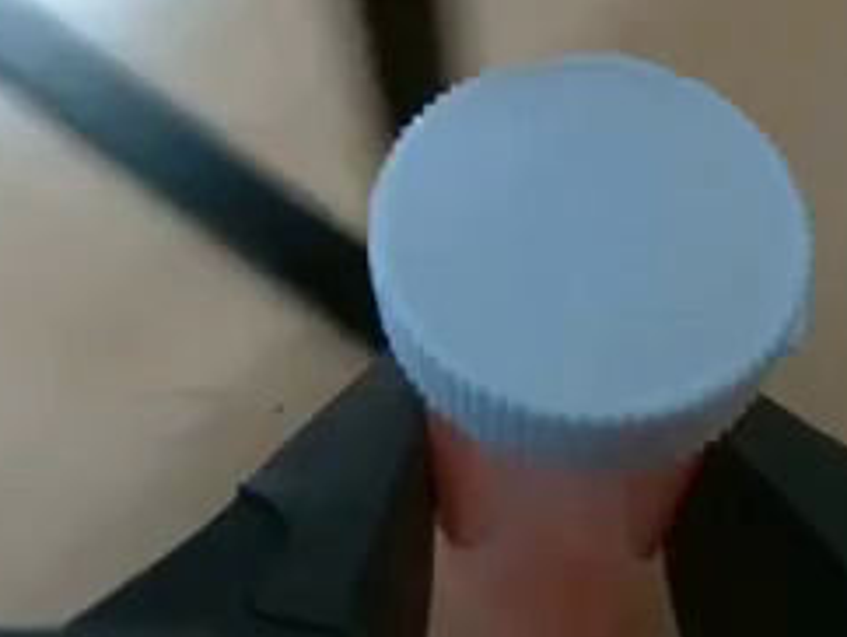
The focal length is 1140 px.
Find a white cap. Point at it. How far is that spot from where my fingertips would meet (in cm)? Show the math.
Where the fingertips would meet: pixel (564, 410), depth: about 11.0 cm
White cap: pixel (586, 232), depth: about 6.6 cm
Forward = object depth - fingertip depth = 6.6 - 11.0 = -4.4 cm
Right of the fingertips: about -0.3 cm
Down from the fingertips: about -1.8 cm
Distance = sqrt(forward^2 + right^2 + down^2) = sqrt((-4.4)^2 + (-0.3)^2 + (-1.8)^2) = 4.8 cm
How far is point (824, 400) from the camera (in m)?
0.122
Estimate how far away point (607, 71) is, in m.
0.073
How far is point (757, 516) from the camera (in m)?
0.078
